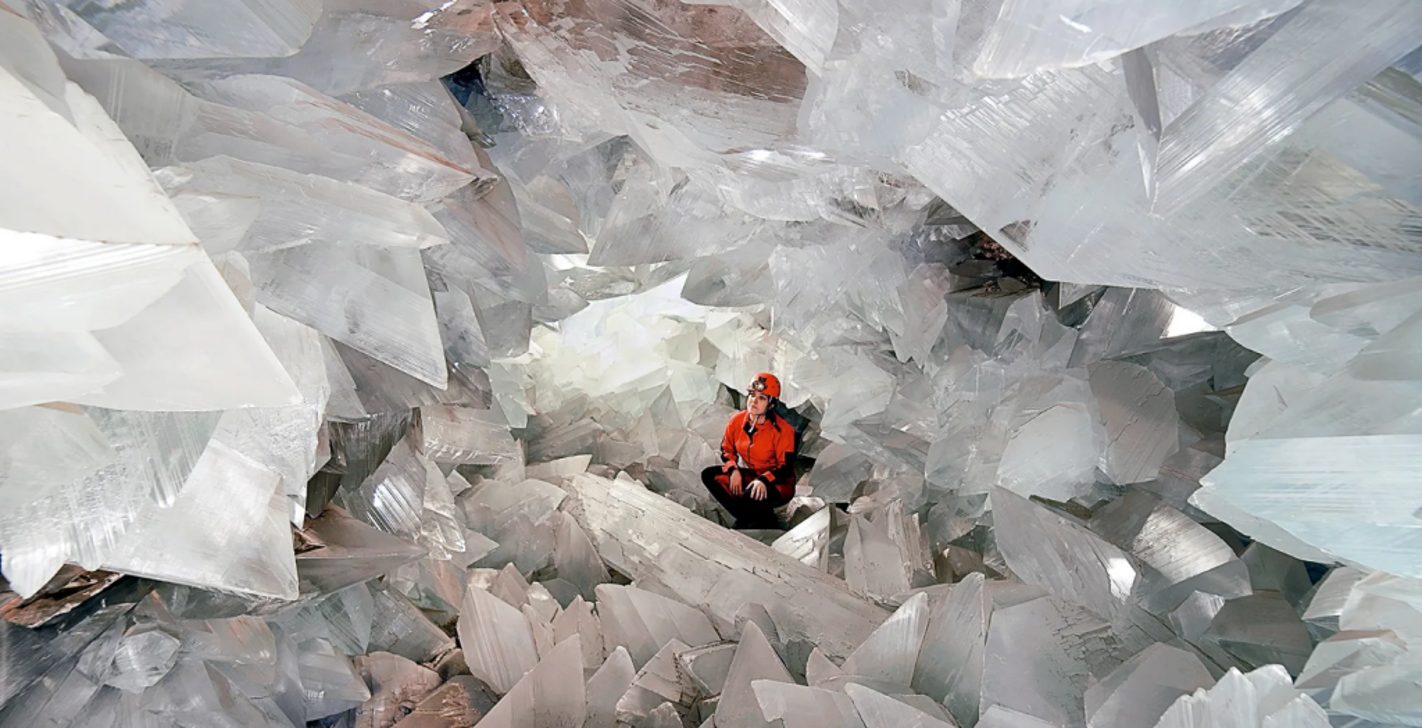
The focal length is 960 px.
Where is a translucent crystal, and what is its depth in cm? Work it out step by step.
Position in the image: (710, 582)
Endpoints: (571, 488), (870, 632)
Size in pixels = sqrt((870 - 571)**2 + (632 - 488)**2) = 332 px
True size ~ 143.9 cm
Distance from the camera = focal length * true size / size in pixels = 960 * 143.9 / 332 = 416.1 cm
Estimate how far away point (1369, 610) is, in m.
1.859
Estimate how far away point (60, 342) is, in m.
1.722
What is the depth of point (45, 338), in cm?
171.1
